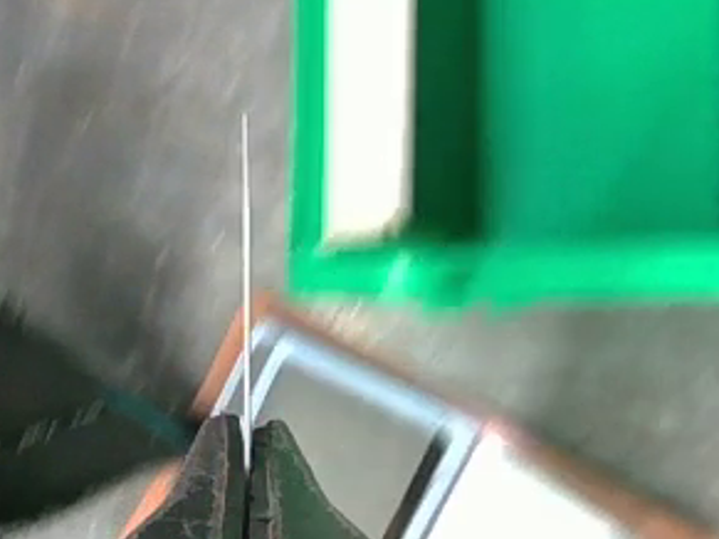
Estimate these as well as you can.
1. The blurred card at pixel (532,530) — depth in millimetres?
~268 mm
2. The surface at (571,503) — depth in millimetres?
~265 mm
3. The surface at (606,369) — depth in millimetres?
~278 mm
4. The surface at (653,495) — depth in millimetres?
~273 mm
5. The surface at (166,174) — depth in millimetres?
~318 mm
